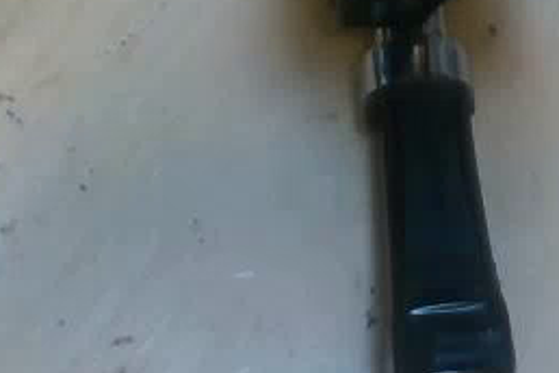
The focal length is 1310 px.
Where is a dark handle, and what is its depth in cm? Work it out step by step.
Pixel: (453, 345)
Opposite edges: (388, 241), (487, 229)
Apparent size = √((487 - 388)² + (241 - 229)²) = 100 px
Actual size ≈ 2.2 cm
Distance = focal length · actual size / apparent size = 1310 · 2.2 / 100 = 28.8 cm
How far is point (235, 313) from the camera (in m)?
0.30
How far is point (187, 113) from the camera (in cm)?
31.7
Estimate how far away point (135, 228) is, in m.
0.31
